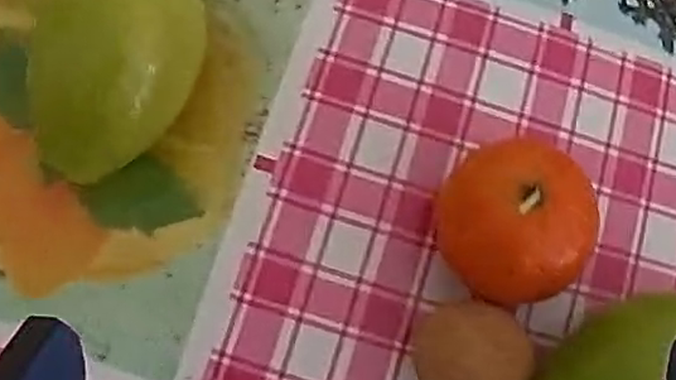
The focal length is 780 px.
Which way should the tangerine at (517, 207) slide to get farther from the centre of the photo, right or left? right
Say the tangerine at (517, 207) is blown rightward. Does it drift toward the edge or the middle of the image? the edge
